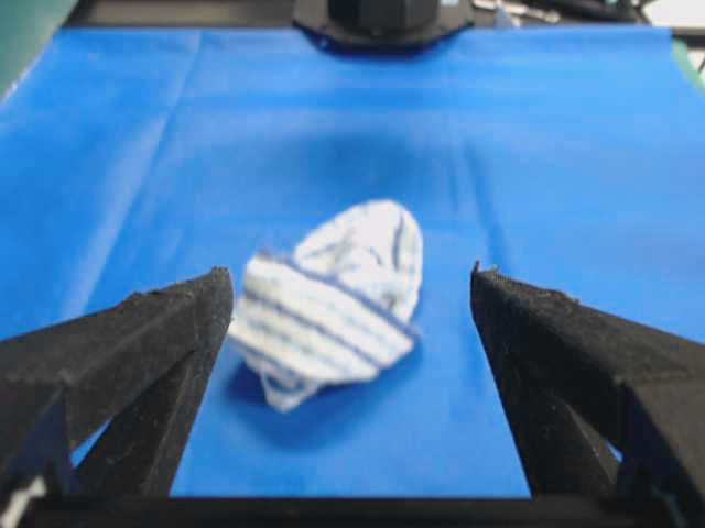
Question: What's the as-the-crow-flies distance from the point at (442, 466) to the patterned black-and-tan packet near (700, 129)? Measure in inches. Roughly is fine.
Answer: I don't see any patterned black-and-tan packet in this image.

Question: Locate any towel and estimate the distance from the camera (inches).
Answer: (332, 309), 16in

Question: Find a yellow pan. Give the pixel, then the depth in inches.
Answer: I don't see any yellow pan in this image.

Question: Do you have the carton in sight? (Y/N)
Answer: N

